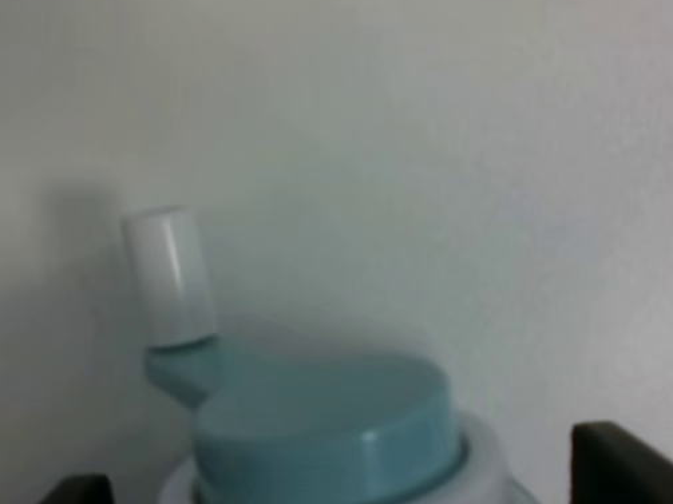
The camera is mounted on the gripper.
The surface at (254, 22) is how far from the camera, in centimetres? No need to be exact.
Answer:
Approximately 14 centimetres.
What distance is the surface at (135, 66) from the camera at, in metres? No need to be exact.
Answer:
Approximately 0.14 metres.
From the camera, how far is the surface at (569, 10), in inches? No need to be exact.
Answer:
Approximately 6 inches.
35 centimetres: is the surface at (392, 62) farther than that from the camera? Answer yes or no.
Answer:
No.
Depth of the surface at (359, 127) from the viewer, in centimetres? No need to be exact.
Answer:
Approximately 14 centimetres.
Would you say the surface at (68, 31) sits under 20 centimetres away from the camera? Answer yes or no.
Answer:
Yes.
